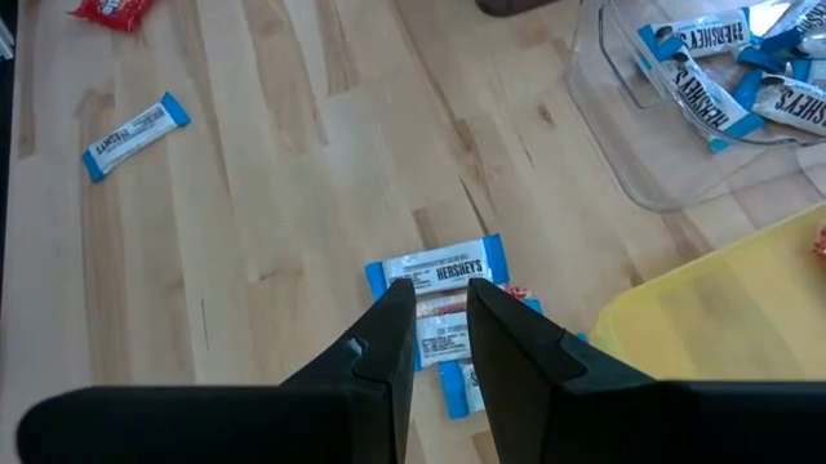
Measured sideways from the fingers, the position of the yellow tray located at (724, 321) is 18.9 centimetres to the right.
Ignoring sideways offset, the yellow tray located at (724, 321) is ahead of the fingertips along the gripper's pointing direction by 13.3 centimetres.
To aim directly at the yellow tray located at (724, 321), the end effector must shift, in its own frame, down.
